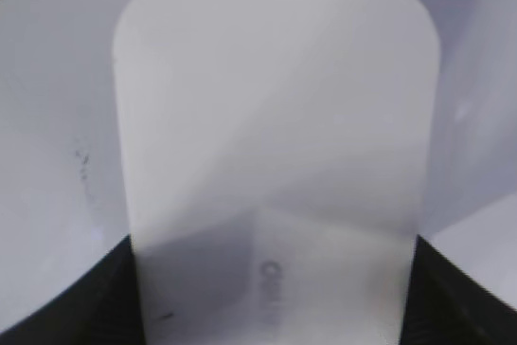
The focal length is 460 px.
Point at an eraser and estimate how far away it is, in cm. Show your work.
Position in the image: (273, 141)
Opposite edges: (126, 190), (421, 190)
Size in pixels = 421 - 126 = 295 px
Actual size ≈ 6.0 cm
Depth = focal length * actual size / size in pixels = 460 * 6.0 / 295 = 9.4 cm
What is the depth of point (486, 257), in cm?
15.0
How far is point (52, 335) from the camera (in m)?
0.07
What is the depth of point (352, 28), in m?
0.09
